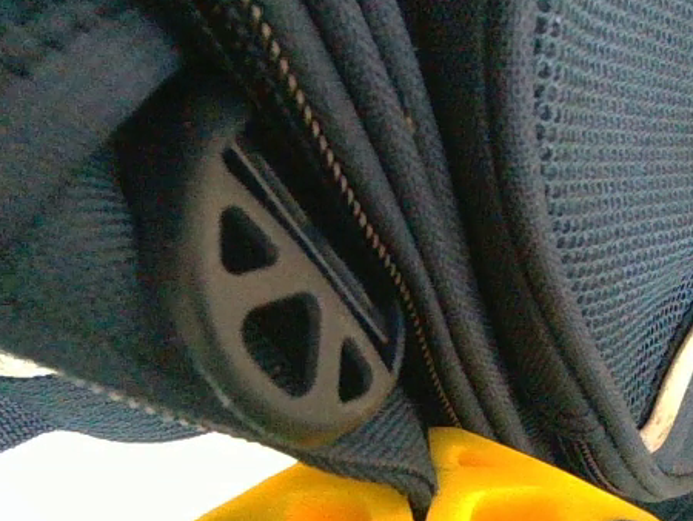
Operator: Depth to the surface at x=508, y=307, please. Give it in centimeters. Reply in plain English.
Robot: It's 8.7 cm away.
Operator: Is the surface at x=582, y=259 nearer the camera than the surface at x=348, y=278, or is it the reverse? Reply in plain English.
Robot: It looks like the surface at x=348, y=278 is nearer.
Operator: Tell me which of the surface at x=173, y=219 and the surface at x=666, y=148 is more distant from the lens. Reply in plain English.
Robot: The surface at x=666, y=148 is further.
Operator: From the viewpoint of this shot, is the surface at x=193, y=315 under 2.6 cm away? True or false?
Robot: False.
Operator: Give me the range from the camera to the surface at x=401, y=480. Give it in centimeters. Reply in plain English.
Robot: About 6.9 cm from the camera.
